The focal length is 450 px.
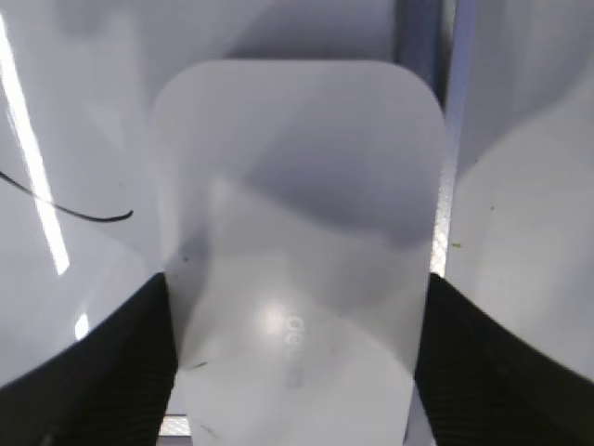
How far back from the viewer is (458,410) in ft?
0.300

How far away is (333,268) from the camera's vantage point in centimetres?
10.4

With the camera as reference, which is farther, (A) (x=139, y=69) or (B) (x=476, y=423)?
(A) (x=139, y=69)

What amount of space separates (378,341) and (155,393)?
0.052m

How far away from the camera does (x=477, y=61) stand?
12.2cm

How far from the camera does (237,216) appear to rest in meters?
0.101

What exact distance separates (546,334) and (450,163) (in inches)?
3.14

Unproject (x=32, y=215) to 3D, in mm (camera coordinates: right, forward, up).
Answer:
(-80, 138, -3)

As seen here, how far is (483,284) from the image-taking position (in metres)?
0.156

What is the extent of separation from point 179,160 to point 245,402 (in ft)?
0.219

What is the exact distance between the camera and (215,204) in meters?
0.100

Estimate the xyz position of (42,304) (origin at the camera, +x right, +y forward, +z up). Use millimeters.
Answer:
(-86, 153, -33)

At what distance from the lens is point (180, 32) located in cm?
11.4

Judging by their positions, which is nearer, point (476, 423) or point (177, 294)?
point (476, 423)

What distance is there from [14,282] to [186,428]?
0.080m

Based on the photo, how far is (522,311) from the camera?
0.161 meters

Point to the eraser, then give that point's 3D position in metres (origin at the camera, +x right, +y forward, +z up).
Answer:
(297, 233), at (0.000, 0.101, -0.006)

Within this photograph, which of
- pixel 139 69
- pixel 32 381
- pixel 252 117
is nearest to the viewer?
pixel 32 381
